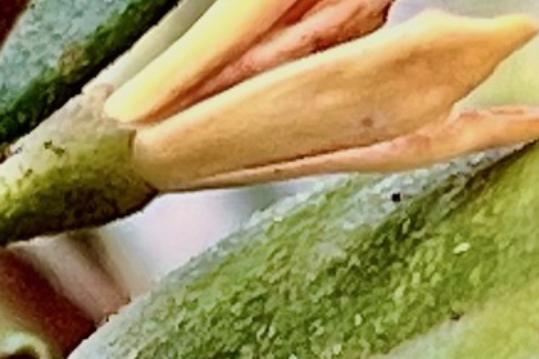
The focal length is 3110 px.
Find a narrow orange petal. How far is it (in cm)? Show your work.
Pixel: (332, 100)
Edges: (136, 165), (538, 28)
Span in the image = sqrt((538 - 136)^2 + (165 - 28)^2) = 425 px
Actual span: about 1.4 cm
Depth = focal length * actual span / span in the image = 3110 * 1.4 / 425 = 10.2 cm
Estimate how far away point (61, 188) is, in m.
0.105
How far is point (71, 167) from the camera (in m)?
0.105
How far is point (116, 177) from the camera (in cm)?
10.5
